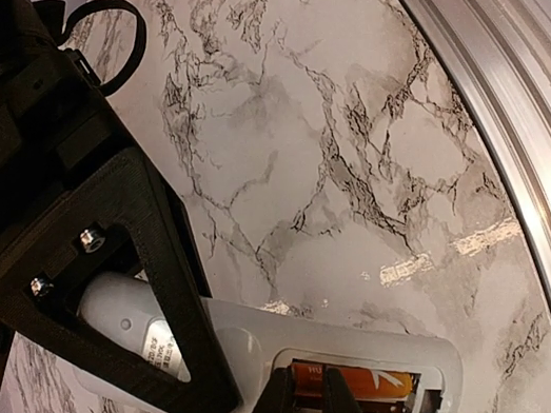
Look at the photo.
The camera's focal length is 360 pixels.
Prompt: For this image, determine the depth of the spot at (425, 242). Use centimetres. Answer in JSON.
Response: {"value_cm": 19.4}

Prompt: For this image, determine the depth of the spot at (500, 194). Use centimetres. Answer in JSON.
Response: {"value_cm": 17.7}

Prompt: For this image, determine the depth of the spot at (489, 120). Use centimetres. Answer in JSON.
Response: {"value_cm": 18.5}

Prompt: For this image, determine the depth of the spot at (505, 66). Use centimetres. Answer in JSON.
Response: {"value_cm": 18.3}

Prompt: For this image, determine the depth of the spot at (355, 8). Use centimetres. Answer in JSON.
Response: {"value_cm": 23.9}

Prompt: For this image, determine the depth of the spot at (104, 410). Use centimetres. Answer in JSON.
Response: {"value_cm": 30.1}

